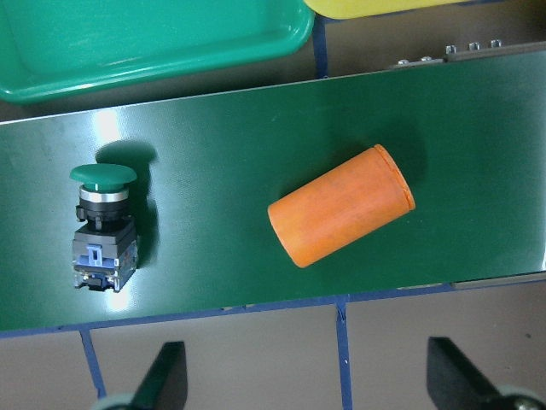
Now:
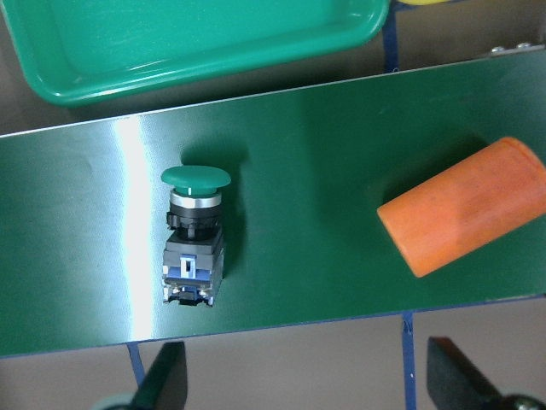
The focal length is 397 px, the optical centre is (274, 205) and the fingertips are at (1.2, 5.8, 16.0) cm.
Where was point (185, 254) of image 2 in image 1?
[92, 243]
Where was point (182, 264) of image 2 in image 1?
[89, 253]
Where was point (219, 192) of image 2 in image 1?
[126, 188]
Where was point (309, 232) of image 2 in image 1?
[215, 226]
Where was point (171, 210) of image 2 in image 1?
[80, 204]
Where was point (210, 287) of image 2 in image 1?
[115, 274]
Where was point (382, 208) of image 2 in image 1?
[271, 206]
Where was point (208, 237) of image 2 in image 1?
[116, 228]
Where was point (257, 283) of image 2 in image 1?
[168, 272]
